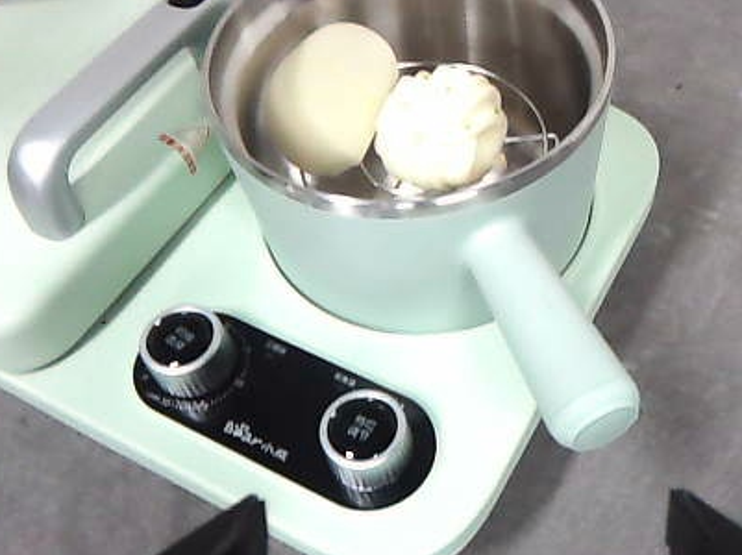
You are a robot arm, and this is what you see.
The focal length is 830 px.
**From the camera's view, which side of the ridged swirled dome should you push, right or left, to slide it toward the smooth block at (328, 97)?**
Right

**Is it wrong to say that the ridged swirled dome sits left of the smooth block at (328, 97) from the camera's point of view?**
Yes

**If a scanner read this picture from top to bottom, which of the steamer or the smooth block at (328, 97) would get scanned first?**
The smooth block

